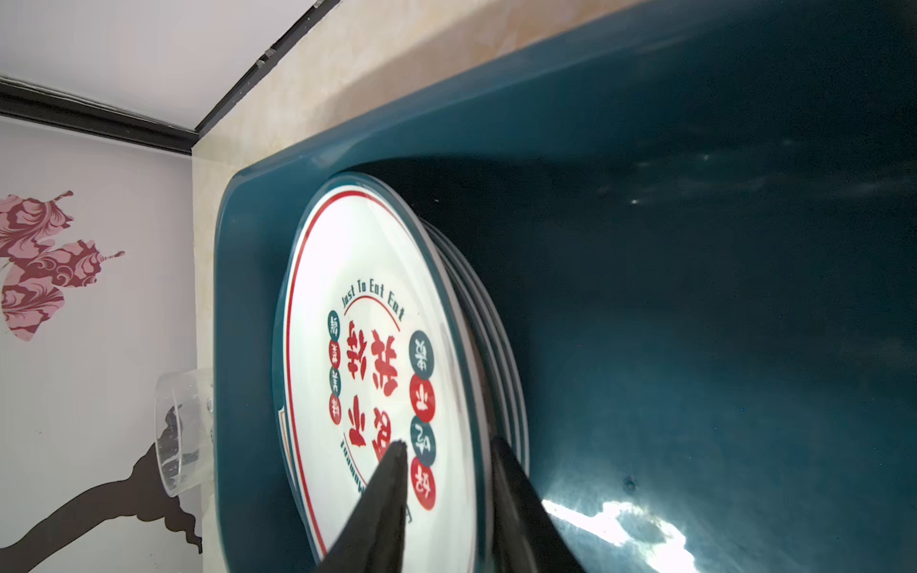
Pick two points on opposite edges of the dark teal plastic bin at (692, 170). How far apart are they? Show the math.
Physical size ≈ 16.1 cm
Edges: (565, 34), (565, 506)
Apparent size = 506 − 34 = 472 px
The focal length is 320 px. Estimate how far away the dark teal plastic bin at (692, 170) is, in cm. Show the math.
Depth = focal length × physical size / apparent size = 320 × 16.1 / 472 = 10.9 cm
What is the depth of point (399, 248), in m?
0.116
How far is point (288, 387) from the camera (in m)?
0.225
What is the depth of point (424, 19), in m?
0.192
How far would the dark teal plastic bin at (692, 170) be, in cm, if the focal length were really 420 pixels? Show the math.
Depth = focal length × physical size / apparent size = 420 × 16.1 / 472 = 14.3 cm
